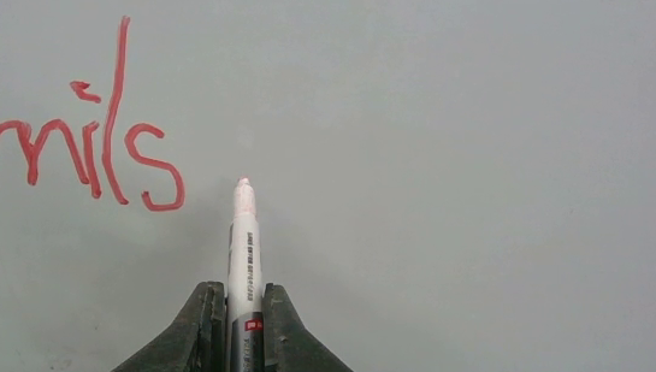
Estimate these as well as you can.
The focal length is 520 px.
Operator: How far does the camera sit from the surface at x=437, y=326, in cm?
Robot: 26.0 cm from the camera.
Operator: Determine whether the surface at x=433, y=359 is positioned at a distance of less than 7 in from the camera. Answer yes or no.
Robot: no
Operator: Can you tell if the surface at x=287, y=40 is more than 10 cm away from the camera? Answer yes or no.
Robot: yes
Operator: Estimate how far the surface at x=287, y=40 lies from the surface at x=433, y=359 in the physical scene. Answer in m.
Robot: Somewhere around 0.172 m.
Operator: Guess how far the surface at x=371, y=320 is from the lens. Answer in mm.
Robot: 253 mm or so.
